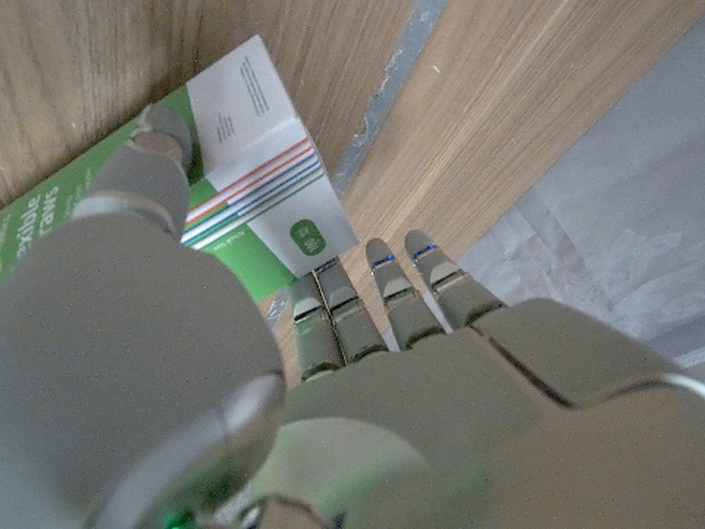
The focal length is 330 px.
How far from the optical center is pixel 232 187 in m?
0.106

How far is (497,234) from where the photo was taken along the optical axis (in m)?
0.443

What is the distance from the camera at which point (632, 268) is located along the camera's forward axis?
1.077 feet

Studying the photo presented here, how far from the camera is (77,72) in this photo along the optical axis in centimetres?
13.1

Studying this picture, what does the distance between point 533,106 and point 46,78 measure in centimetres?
32.7

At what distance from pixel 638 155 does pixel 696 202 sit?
2.35 inches

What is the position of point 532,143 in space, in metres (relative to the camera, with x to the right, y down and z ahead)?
(0.172, -0.107, 0.334)

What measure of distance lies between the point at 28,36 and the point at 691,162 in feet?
1.461

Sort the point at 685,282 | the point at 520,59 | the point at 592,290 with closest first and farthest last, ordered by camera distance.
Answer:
the point at 520,59
the point at 685,282
the point at 592,290

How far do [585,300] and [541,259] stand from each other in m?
0.060

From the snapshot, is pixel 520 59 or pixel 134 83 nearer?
pixel 134 83

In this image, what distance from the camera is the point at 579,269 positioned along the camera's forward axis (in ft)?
1.196

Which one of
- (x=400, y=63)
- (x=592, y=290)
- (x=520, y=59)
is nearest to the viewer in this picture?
(x=400, y=63)

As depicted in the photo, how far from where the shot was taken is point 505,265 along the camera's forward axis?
431 mm

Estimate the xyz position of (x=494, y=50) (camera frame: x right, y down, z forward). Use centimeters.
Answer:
(9.2, -12.9, 22.6)

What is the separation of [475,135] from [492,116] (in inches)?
0.68

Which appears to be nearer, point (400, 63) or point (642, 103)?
point (400, 63)

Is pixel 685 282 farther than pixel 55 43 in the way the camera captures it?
Yes

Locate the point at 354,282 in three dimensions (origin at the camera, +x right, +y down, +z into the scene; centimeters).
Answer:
(0.1, 2.1, 39.6)

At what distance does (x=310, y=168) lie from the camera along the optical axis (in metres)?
0.111

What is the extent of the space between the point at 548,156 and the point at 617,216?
8.5 cm

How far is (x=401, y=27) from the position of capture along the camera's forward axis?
0.184 metres

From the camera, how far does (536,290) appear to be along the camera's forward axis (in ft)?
1.310
